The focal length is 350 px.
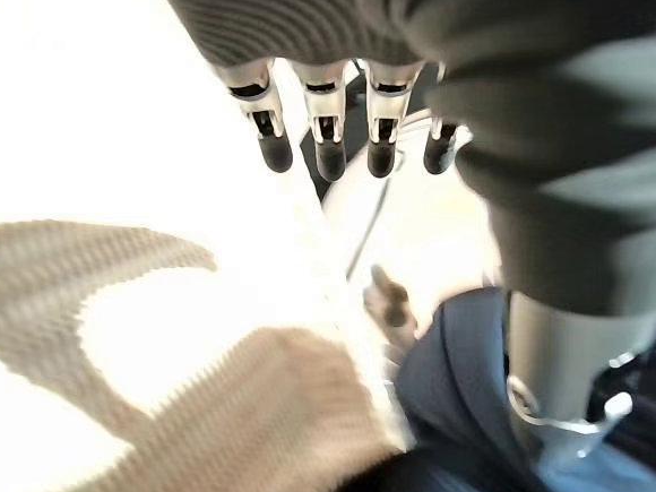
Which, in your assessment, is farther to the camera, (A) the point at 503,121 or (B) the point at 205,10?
(B) the point at 205,10

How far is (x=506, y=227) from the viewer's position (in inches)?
2.48

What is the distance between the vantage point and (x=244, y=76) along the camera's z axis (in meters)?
0.10

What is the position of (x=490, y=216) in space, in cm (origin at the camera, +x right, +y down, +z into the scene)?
(3.0, -0.5, 6.6)

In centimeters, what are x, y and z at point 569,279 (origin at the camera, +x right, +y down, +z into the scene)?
(4.3, 0.6, 6.1)

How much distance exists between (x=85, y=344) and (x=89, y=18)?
0.398 feet

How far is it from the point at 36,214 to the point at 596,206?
0.16 m

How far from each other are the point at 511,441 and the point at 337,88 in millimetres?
154

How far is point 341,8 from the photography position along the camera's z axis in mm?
68

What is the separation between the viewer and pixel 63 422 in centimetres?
12.3

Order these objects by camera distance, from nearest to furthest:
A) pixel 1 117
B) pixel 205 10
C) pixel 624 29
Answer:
pixel 624 29, pixel 205 10, pixel 1 117

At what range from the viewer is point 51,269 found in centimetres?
13.0

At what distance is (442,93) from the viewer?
0.202 ft

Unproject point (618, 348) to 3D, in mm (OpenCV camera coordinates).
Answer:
(55, 20, 65)

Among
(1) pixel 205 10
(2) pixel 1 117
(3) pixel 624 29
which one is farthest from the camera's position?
(2) pixel 1 117

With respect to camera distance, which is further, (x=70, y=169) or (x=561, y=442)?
(x=70, y=169)

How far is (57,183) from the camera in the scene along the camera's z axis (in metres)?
0.13

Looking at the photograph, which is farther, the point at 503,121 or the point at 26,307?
the point at 26,307

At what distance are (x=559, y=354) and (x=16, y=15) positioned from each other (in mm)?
187

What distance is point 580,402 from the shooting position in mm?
76

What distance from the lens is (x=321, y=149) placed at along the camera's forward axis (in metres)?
0.16

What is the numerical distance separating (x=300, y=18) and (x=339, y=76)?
0.06m

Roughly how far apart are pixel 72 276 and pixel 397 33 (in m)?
0.14
